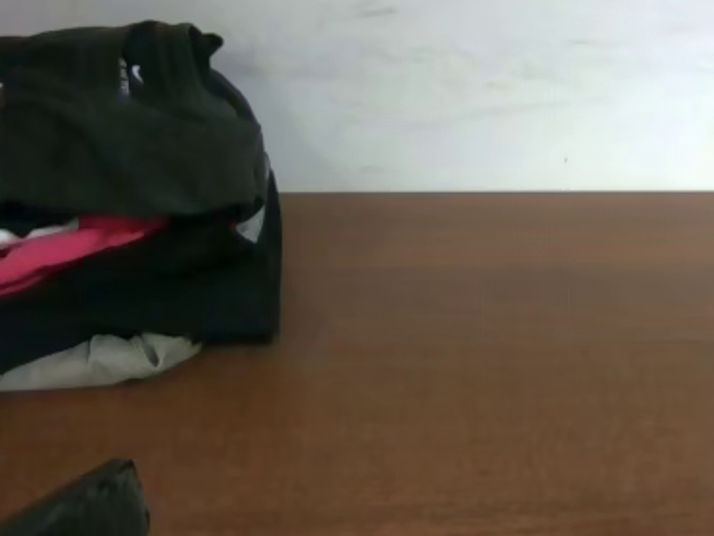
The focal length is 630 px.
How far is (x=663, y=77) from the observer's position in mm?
544

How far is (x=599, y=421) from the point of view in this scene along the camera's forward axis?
1.099 ft

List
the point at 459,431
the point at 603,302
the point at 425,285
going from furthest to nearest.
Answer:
the point at 425,285, the point at 603,302, the point at 459,431

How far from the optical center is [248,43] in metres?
0.58

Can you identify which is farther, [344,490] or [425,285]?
[425,285]

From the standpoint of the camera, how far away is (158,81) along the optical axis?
1.463ft

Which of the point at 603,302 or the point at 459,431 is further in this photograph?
the point at 603,302

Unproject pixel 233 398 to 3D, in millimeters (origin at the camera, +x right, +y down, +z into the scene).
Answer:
(-70, 76, 376)

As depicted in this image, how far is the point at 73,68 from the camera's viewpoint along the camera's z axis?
0.44 m

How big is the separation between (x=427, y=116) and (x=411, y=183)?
0.07m

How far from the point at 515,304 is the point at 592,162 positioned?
0.763 ft

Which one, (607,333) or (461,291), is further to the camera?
(461,291)

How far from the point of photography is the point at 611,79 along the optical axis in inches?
21.72

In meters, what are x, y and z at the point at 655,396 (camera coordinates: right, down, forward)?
(0.177, 0.077, 0.348)

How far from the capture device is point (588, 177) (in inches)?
23.65

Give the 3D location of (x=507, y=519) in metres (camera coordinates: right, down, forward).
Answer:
(0.071, 0.118, 0.285)

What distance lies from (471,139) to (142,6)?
31.2 cm

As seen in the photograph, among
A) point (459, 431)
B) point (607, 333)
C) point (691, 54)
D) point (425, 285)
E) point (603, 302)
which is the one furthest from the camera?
point (691, 54)

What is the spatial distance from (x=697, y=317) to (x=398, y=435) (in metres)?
0.23

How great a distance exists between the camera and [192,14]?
0.57m

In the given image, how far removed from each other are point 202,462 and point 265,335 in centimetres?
9.7

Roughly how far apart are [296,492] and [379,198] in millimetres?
358

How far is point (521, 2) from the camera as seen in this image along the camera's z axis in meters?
0.53
